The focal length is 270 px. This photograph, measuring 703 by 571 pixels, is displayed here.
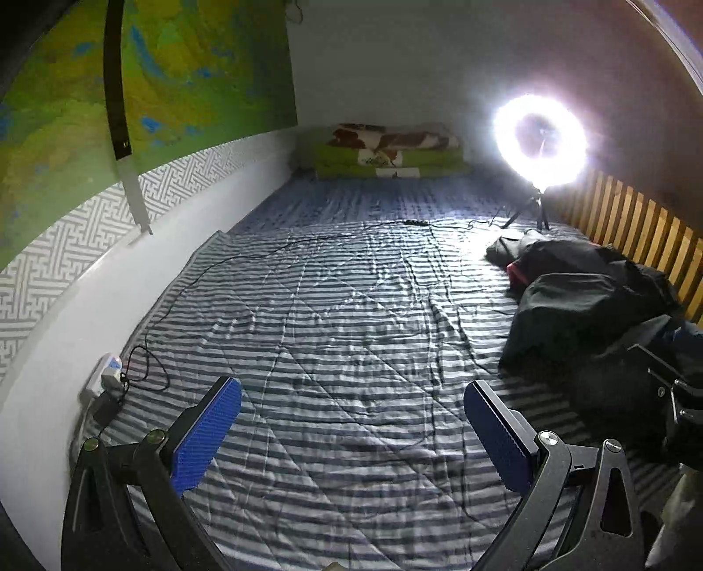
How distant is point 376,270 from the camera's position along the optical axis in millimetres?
620

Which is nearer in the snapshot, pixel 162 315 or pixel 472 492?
pixel 472 492

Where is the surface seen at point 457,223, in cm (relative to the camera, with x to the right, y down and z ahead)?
(33.0, -23.6, 78.3)

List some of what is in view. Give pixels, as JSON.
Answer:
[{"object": "power strip", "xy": [105, 378]}]

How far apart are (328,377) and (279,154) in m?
1.360

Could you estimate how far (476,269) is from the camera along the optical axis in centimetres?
57.8

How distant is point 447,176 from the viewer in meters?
1.274

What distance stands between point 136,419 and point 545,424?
668 millimetres

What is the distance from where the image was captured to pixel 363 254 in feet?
2.244

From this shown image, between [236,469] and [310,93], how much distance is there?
195.2 cm

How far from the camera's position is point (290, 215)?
1.014m

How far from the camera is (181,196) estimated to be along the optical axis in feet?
2.059

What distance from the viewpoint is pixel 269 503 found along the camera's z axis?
0.250 metres

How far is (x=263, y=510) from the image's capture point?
242 mm

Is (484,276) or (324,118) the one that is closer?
(484,276)

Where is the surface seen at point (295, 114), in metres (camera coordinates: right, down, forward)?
(-0.379, -1.222, 1.471)

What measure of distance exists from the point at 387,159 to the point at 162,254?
1.152 meters
